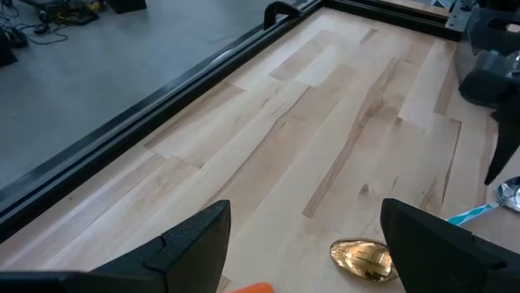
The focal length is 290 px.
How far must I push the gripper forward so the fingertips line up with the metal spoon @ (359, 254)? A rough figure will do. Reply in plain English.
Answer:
In the pointing direction, the distance still to close between the jaws and the metal spoon @ (359, 254) is 5in.
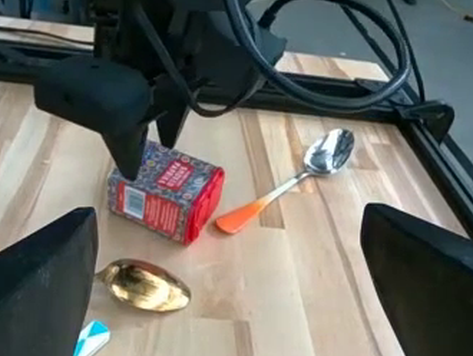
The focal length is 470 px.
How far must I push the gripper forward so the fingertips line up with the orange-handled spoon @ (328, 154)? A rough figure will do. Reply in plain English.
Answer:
In the pointing direction, the distance still to close between the jaws and the orange-handled spoon is 14in.
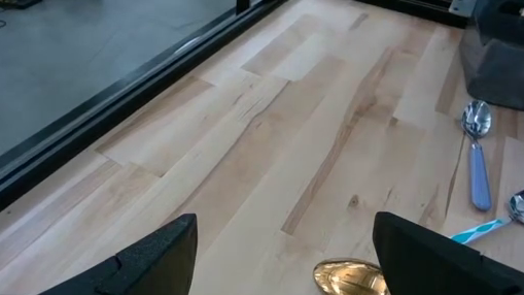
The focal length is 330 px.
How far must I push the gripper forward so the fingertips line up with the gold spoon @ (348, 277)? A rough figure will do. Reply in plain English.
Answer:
In the pointing direction, the distance still to close between the jaws and the gold spoon @ (348, 277) is 5in.
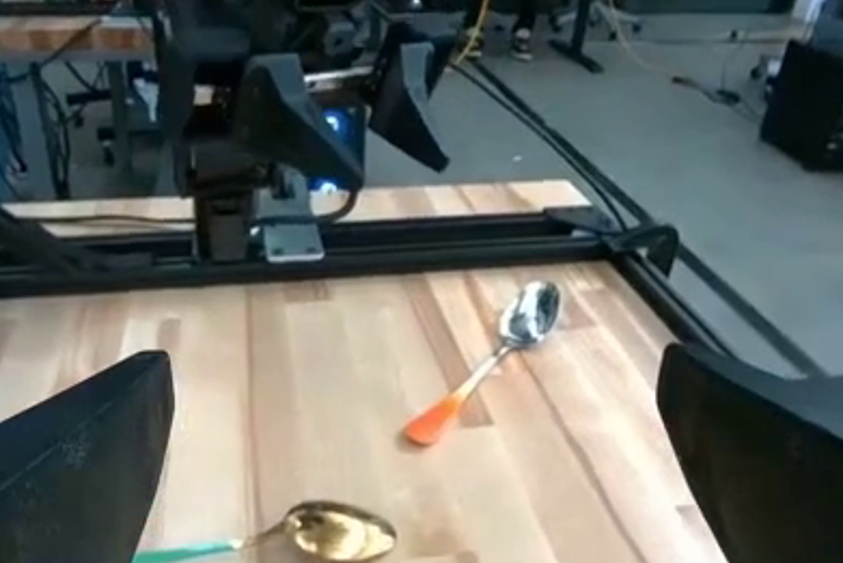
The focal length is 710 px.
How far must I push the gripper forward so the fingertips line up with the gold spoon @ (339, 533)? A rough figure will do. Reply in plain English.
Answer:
In the pointing direction, the distance still to close between the jaws and the gold spoon @ (339, 533) is 9in.
